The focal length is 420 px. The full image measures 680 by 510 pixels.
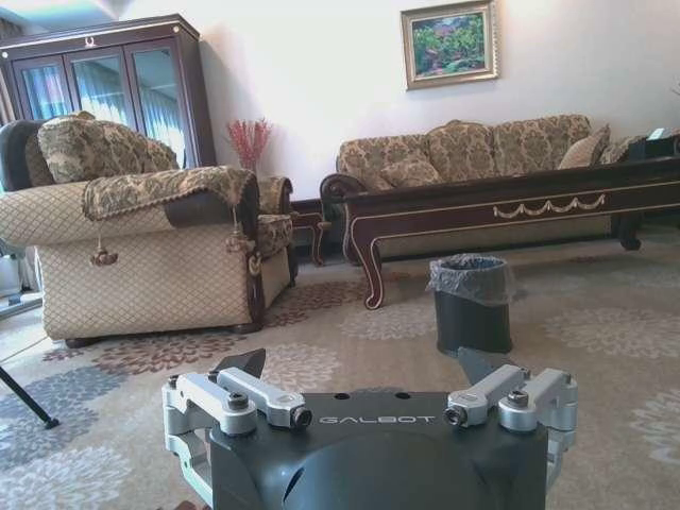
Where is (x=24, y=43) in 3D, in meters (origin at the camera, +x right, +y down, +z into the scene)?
(-2.542, -1.747, 3.341)

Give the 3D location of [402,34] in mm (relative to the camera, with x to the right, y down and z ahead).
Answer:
(518, -1939, 3571)

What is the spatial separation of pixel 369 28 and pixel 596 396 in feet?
11.589

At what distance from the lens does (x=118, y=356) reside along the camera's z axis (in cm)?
158.1

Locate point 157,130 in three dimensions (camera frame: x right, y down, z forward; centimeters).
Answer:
(-153.1, -108.6, 346.8)

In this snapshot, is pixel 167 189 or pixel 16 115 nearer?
pixel 167 189

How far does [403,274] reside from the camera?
2504 millimetres

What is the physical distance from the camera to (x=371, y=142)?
3.465m

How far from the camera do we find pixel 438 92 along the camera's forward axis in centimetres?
363.6

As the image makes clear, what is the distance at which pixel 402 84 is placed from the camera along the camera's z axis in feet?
11.943

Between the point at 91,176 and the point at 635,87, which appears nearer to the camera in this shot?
the point at 91,176

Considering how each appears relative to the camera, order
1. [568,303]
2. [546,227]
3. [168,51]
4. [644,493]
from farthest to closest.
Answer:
[168,51]
[546,227]
[568,303]
[644,493]

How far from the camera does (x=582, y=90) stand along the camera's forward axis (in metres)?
3.552

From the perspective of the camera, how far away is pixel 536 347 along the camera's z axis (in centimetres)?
122.4

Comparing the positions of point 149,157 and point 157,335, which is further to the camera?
point 149,157

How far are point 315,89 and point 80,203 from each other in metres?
2.655

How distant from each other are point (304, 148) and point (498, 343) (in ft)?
9.790

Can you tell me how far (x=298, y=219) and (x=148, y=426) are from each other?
212.8 centimetres

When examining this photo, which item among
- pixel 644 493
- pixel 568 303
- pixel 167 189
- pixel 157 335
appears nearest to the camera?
pixel 644 493

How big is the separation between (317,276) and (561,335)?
5.504 ft

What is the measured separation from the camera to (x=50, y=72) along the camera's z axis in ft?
11.229

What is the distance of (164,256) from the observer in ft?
5.378

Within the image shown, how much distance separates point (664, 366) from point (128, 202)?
1.678 meters
